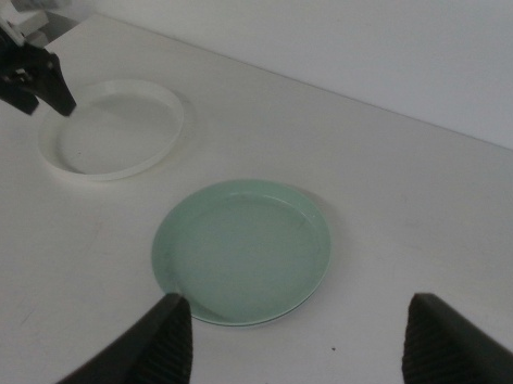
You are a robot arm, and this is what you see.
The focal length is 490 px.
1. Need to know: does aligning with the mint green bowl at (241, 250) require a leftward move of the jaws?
Yes
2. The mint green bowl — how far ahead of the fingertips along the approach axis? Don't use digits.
Fourteen inches
